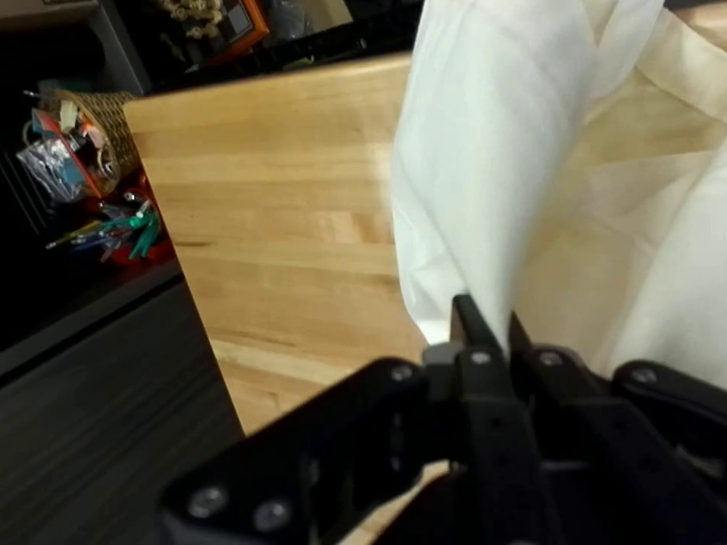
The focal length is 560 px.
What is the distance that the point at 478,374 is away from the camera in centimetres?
11.9

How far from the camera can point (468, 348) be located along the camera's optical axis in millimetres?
131

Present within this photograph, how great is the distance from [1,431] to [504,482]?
0.812 metres

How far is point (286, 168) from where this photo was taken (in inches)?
17.49

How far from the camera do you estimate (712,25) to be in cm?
25.2

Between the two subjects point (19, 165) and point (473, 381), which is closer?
point (473, 381)

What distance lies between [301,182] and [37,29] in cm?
68.9

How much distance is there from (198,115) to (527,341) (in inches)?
16.06

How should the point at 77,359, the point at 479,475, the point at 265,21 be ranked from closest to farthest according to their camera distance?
the point at 479,475 → the point at 77,359 → the point at 265,21

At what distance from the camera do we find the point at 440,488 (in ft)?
0.293

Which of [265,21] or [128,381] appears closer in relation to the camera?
[128,381]

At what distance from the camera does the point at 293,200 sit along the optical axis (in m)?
0.457

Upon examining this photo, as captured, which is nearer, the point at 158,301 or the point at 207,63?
the point at 158,301

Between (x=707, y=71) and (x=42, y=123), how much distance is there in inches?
35.13

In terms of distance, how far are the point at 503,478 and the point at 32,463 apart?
82.8 cm

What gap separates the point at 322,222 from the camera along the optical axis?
45.0 centimetres

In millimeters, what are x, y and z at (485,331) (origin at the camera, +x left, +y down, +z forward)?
(-31, 15, 141)

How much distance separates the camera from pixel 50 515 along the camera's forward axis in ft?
2.466

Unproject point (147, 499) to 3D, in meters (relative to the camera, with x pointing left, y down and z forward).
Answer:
(0.329, 0.347, 0.859)

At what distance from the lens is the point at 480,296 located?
15.2cm

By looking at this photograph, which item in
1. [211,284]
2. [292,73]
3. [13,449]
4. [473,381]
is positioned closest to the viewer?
[473,381]

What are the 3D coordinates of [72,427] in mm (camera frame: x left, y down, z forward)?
(401, 214, 781)

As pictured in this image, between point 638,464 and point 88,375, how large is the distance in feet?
2.777
